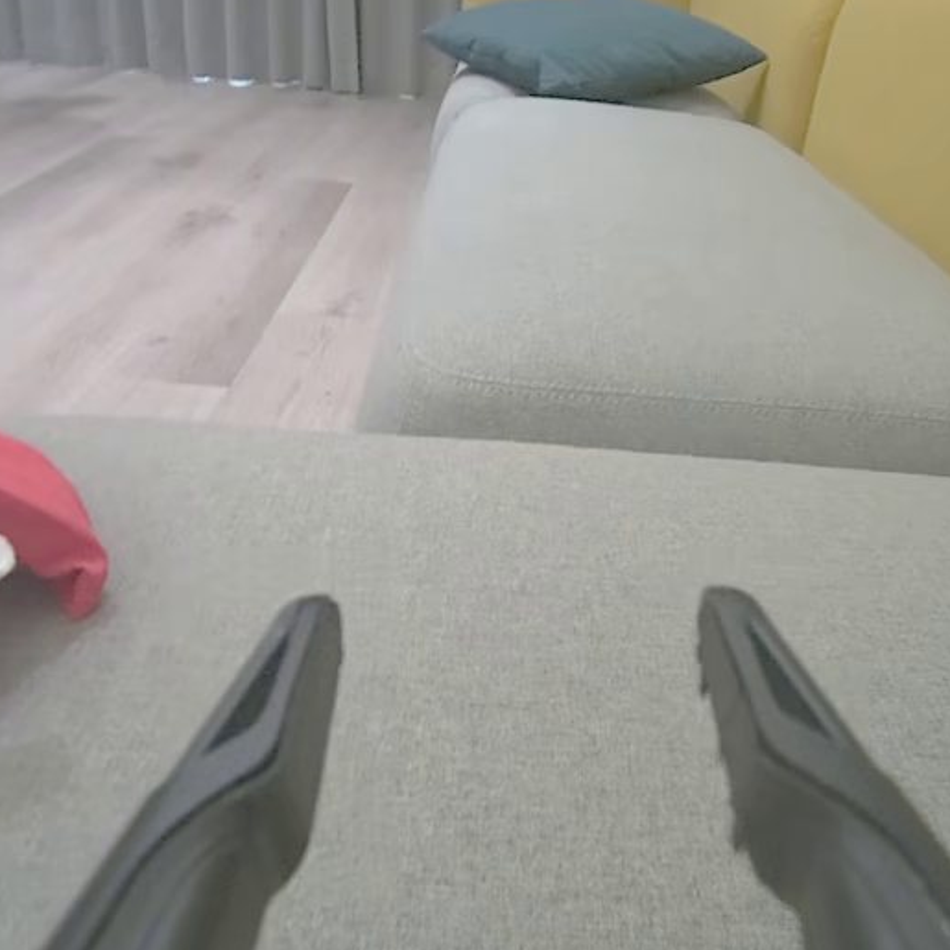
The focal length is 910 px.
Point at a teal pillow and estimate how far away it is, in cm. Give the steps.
Position in the image: (593, 47)
Opposite edges: (436, 47), (755, 47)
Size in the image = 755 - 436 = 319 px
True size: about 60.0 cm
Distance = focal length * true size / size in the image = 910 * 60.0 / 319 = 171.2 cm
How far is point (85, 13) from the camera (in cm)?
327.9
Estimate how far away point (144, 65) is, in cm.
338.4
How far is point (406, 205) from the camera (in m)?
2.177
